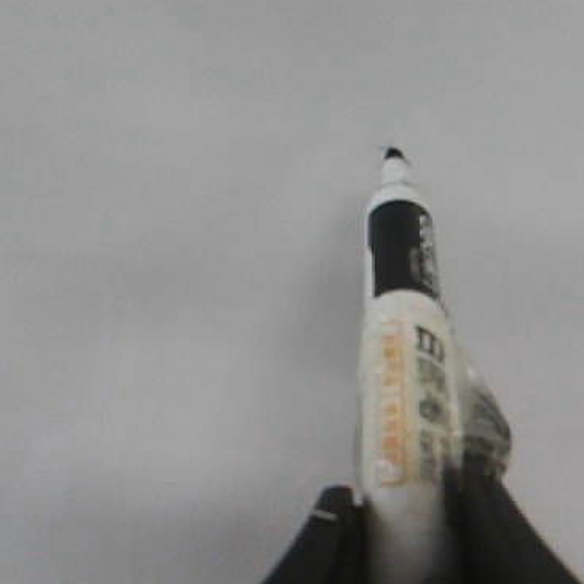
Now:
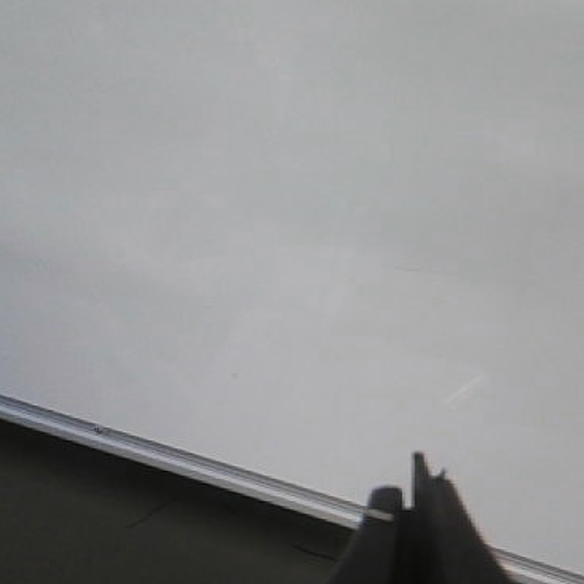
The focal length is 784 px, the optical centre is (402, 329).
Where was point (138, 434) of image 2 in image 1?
out of view
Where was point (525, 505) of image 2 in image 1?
out of view
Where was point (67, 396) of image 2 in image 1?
out of view
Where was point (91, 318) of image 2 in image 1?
out of view
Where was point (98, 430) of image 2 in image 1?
out of view
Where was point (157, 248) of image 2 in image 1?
out of view
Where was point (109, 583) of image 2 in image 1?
out of view
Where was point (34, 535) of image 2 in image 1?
out of view
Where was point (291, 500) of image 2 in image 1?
out of view
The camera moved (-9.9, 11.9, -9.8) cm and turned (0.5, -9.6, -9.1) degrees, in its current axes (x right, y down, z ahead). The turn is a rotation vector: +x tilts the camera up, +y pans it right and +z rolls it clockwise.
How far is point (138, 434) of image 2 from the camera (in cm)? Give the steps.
Same point in image 1: out of view, so can't triangulate
Depth ≈ 49.8 cm
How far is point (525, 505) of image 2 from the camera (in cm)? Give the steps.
Same point in image 1: out of view, so can't triangulate
Depth ≈ 44.2 cm
